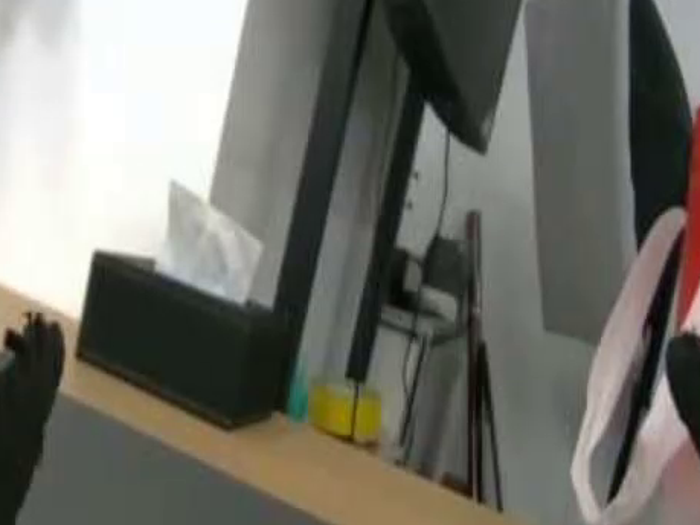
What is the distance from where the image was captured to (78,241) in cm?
101.0

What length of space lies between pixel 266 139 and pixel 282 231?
0.156 m

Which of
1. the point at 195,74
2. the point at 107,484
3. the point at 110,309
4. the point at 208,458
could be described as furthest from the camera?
the point at 195,74

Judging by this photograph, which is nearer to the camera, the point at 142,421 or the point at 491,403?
the point at 142,421

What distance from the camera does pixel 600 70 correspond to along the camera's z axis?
1.767m

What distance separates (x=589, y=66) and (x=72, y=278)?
1.296 m

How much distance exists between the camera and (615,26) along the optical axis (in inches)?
65.48

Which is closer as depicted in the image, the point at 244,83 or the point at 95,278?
the point at 95,278

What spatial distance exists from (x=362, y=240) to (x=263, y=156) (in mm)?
510

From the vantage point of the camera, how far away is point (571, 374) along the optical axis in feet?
9.550

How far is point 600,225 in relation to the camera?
6.126 ft

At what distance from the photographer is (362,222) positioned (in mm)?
1527

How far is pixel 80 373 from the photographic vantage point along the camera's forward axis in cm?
76.9

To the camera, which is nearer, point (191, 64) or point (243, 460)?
point (243, 460)

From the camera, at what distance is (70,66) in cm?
101.8

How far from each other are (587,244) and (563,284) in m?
0.192

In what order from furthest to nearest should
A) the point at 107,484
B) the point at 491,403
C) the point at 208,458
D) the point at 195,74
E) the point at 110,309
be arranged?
the point at 491,403 > the point at 195,74 > the point at 110,309 > the point at 208,458 > the point at 107,484

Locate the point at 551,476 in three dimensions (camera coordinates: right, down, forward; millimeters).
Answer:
(792, 639, 2919)

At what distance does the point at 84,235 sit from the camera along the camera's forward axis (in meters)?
1.007

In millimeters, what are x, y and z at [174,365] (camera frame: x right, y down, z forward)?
(-189, 83, 779)

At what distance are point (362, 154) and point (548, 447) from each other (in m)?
1.838

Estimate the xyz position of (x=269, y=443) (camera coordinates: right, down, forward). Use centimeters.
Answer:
(-8.5, 14.2, 76.0)

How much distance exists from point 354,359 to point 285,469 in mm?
808
